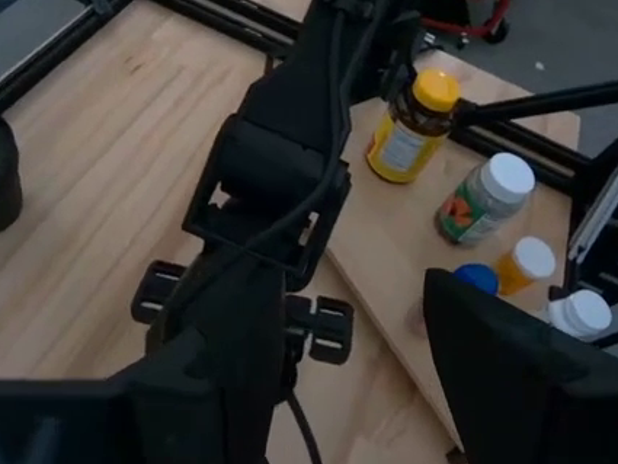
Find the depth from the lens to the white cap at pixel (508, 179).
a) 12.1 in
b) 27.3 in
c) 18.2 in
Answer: c) 18.2 in
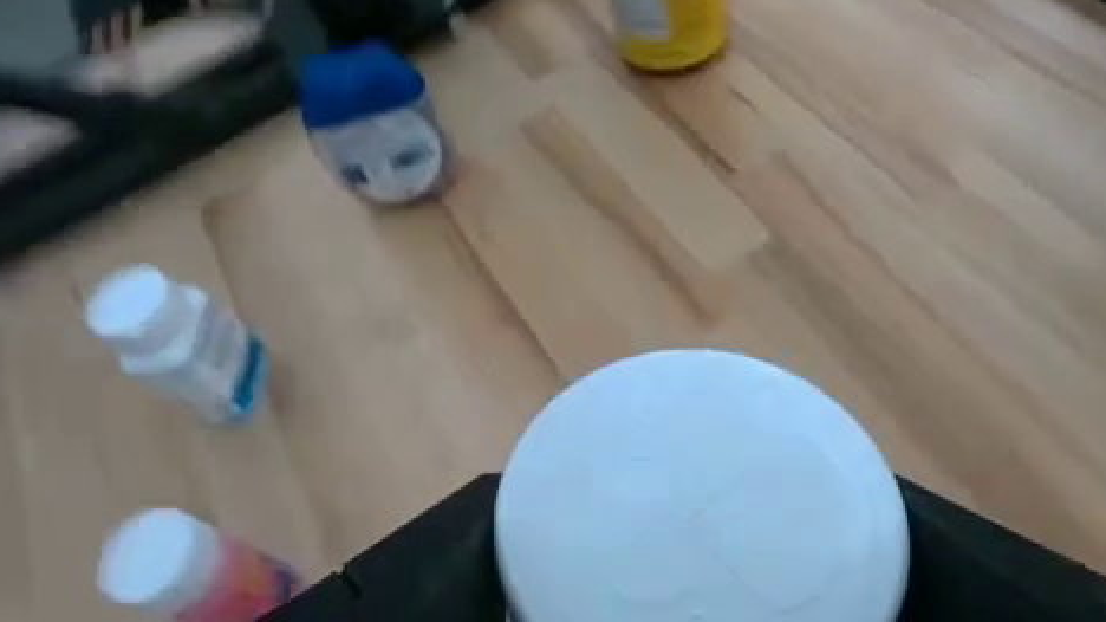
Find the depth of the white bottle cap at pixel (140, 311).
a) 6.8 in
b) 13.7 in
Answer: b) 13.7 in
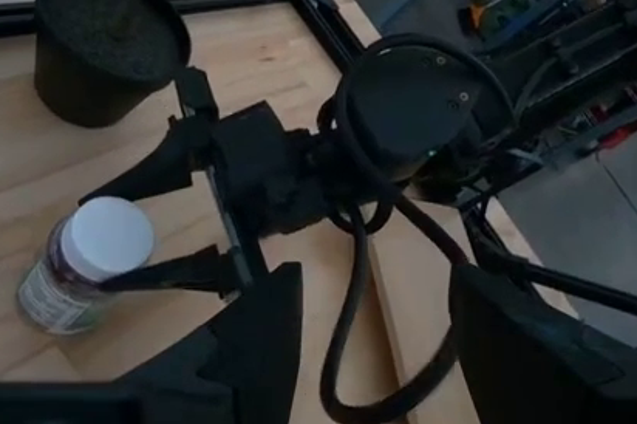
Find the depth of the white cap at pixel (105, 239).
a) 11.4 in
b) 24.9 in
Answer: a) 11.4 in
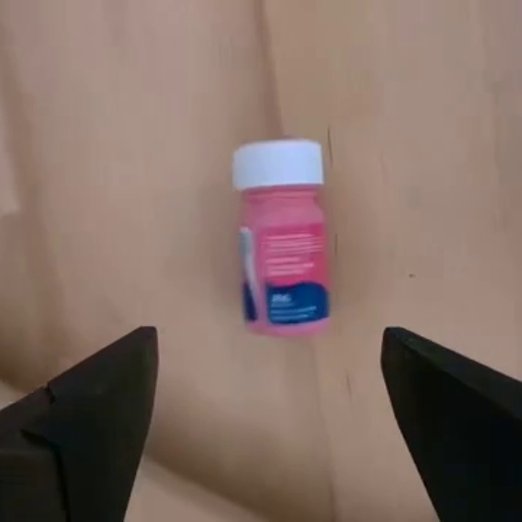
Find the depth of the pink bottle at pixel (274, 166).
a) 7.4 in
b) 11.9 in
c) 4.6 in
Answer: a) 7.4 in
